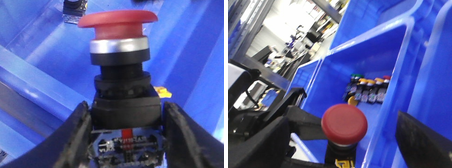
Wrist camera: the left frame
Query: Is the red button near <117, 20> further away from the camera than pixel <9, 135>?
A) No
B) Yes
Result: A
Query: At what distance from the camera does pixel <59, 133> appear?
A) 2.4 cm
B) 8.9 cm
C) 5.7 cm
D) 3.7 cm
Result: B
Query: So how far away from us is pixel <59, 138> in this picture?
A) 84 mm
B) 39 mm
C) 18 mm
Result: A
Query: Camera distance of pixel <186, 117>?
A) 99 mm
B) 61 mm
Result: A
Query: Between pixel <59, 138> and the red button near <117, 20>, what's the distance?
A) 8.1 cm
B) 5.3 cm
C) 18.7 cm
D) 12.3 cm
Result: B
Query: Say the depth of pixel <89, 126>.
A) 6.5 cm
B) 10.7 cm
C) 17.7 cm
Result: B
